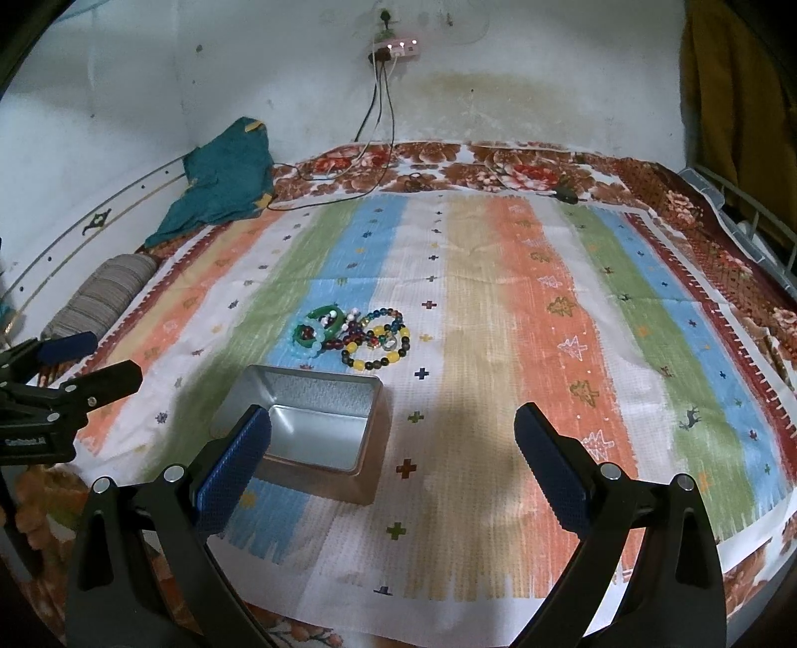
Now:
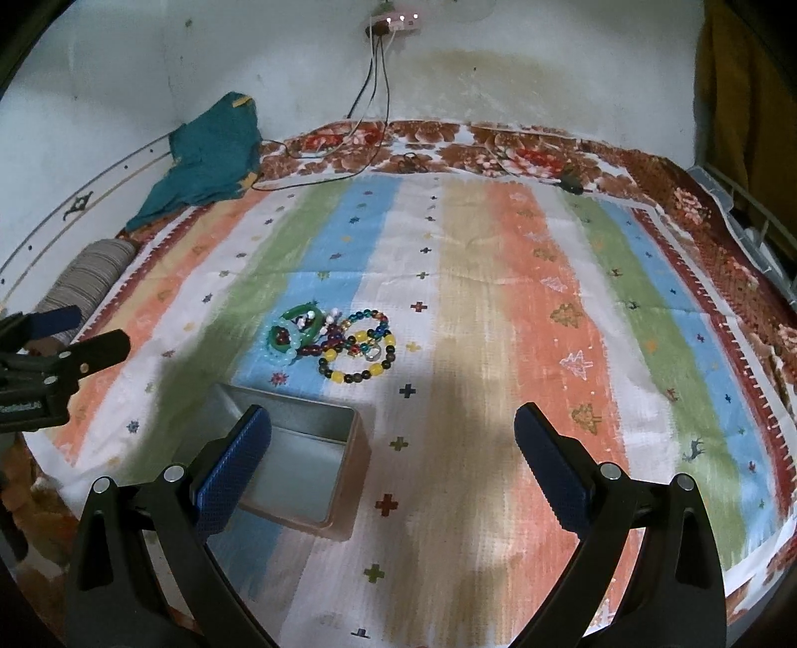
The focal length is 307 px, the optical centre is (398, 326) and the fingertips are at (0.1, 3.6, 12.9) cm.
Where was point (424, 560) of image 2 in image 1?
[442, 515]
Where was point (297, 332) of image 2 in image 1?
[321, 328]
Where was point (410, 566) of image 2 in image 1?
[430, 520]
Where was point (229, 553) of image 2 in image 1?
[257, 521]
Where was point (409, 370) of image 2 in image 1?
[422, 357]
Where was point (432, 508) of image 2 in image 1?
[447, 468]
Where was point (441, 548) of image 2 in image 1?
[458, 504]
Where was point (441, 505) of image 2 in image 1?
[455, 465]
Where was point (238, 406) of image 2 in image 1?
[268, 389]
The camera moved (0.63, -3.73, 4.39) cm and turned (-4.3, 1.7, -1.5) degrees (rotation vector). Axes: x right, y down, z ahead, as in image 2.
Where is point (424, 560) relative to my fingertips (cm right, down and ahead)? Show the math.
Match in image 1: (442, 515)
Lens distortion: too large to triangulate
Depth by eye ≈ 18.0 cm
Right of the camera ≈ 2.0 cm
Down from the camera ≈ 17.6 cm
Offset = (right, down, depth) - fingertips = (2.0, 17.6, 18.0) - (0.1, 3.6, 12.9) = (1.9, 14.0, 5.1) cm
Between the fingers? no
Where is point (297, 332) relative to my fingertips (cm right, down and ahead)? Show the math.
Match in image 1: (321, 328)
Lens distortion: small
Without the rotation = (321, 328) rotated by (4.3, -1.7, 1.5) degrees = (311, 303)
Parallax in y = 303 - 332 = -29 px
Pixels from centre = 303 - 326 = -23 px
Depth = (focal length · move down - pixels from centre · move ahead) / parallax = (307 · (-3.73) - (-23) · 4.39) / (-29) = (-1145.11 - (-100.97)) / (-29) = -1044.14 / (-29) = 36.0 cm
Right of the camera ≈ -12.2 cm
Down from the camera ≈ 0.8 cm
Offset = (right, down, depth) - fingertips = (-12.2, 0.8, 36.0) - (0.1, 3.6, 12.9) = (-12.3, -2.8, 23.1) cm
Between the fingers? no
